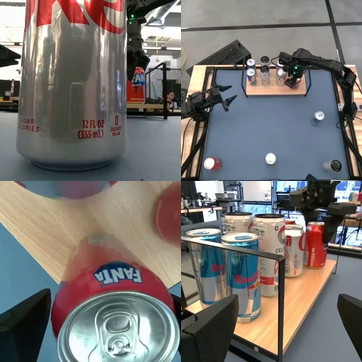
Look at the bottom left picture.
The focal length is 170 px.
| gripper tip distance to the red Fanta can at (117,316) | 3.8 centimeters |
